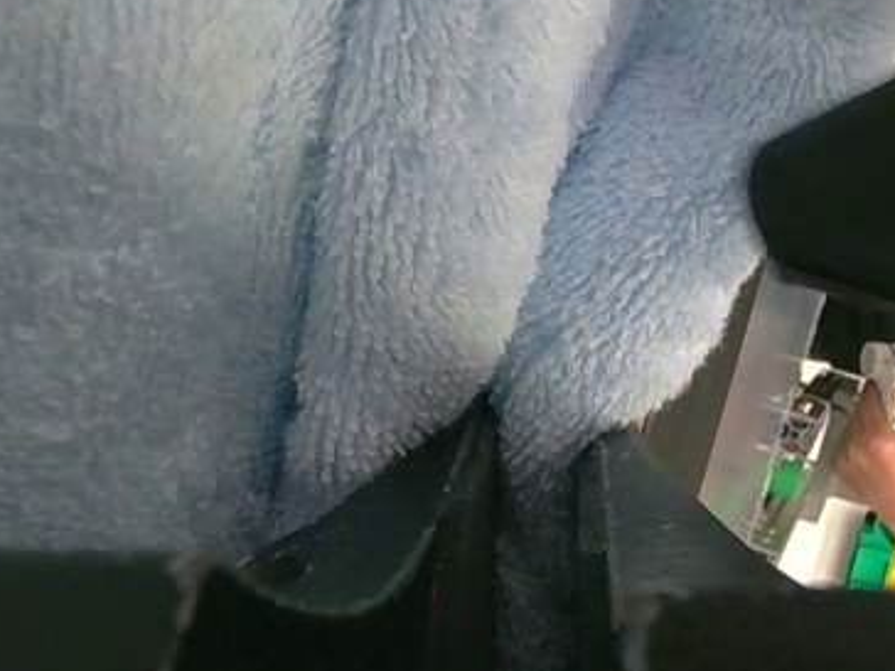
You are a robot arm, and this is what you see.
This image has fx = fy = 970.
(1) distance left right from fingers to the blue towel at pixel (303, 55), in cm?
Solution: Best guess: 2.3 cm left.
